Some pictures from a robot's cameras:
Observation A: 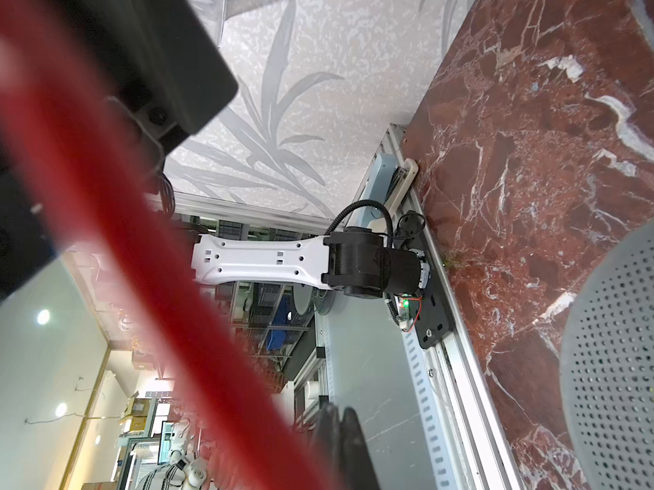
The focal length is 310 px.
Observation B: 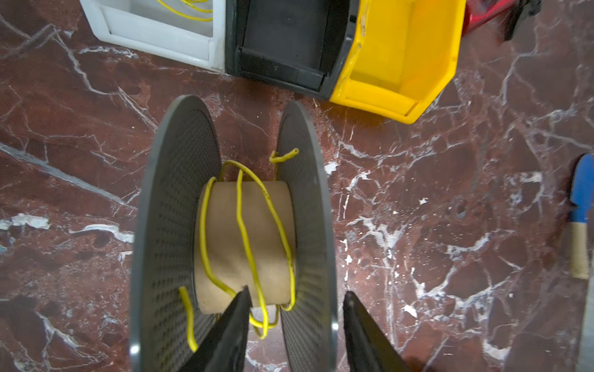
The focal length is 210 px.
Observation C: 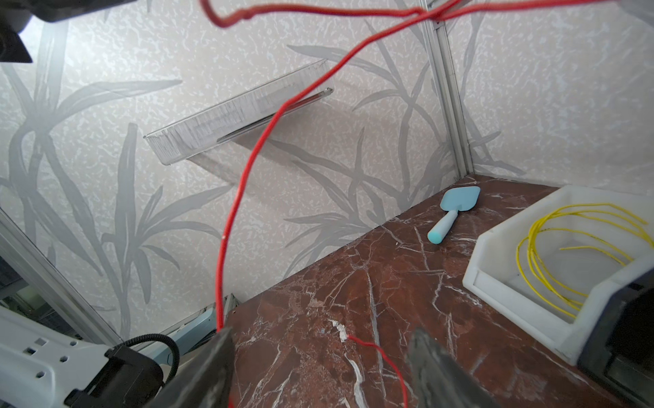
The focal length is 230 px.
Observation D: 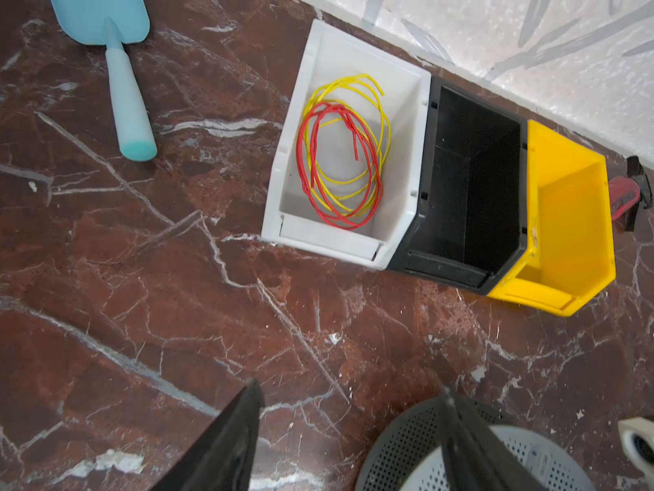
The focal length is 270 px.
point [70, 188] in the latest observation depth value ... 250 millimeters
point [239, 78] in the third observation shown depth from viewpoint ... 513 millimeters
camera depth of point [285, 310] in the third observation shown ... 469 millimeters
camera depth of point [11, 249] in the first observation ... 77 millimeters
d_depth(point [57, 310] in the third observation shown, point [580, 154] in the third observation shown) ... 103 millimeters
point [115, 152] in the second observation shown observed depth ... 233 millimeters
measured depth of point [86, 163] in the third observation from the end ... 227 millimeters
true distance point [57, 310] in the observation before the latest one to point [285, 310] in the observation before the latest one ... 524 millimeters
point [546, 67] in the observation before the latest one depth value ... 403 millimeters
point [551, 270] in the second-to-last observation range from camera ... 297 millimeters
